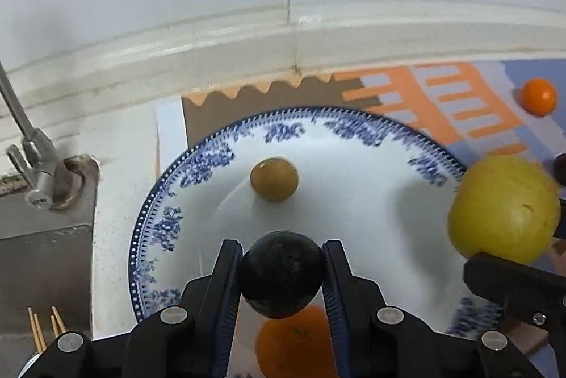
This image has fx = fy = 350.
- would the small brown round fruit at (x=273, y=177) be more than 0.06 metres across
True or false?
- False
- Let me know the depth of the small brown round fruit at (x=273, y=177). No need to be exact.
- Approximately 20 centimetres
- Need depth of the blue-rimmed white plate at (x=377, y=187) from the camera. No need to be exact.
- Approximately 22 centimetres
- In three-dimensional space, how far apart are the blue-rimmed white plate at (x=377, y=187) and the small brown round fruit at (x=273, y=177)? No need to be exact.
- Approximately 7 centimetres
